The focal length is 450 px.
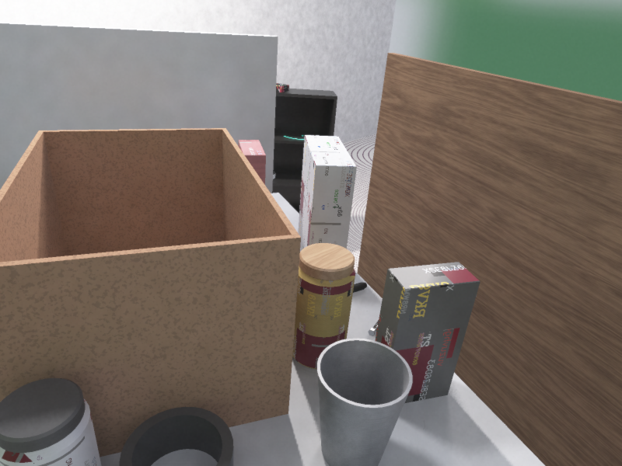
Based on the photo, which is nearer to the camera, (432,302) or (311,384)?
(432,302)

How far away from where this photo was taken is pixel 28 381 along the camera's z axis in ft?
1.23

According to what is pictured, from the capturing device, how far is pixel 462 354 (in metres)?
0.95

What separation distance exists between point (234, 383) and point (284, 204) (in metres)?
0.60

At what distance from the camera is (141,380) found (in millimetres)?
412

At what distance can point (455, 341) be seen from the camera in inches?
19.66

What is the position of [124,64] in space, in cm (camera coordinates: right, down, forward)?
(-36.7, -33.2, 88.8)

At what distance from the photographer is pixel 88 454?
0.36 m

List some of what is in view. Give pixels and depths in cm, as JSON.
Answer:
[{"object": "box", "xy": [428, 321], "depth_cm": 47.3}, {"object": "jar", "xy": [322, 300], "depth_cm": 50.9}, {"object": "cup", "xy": [361, 384], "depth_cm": 47.0}]

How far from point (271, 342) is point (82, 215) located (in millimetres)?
424

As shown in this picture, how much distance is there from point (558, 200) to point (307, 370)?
0.47 meters

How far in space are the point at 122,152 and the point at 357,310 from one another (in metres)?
0.42

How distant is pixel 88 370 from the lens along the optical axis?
0.39m

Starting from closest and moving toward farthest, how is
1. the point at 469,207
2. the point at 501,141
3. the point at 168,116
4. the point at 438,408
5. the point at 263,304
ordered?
1. the point at 263,304
2. the point at 438,408
3. the point at 501,141
4. the point at 469,207
5. the point at 168,116

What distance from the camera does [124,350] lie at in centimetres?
39.2

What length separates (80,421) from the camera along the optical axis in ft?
1.15

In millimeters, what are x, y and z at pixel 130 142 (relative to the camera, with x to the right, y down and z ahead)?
(-268, -134, 672)

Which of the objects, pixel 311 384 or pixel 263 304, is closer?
pixel 263 304
